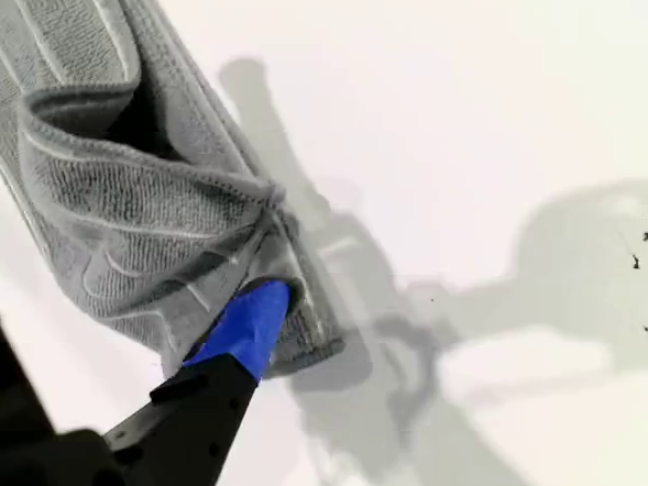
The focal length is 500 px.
Query: Camera distance of the spot at 592,356?
Result: 166 mm
Query: Give me the range from the camera to the spot at 467,229.
Result: 168 mm
Query: Which is closer: the spot at 361,388, the spot at 527,46?
Result: the spot at 527,46
Query: what is distance of the spot at 482,398 to the camera
Result: 187 mm
Query: From the viewpoint of this shot, is the spot at 496,364 under 330 mm away? True or false?
Result: true
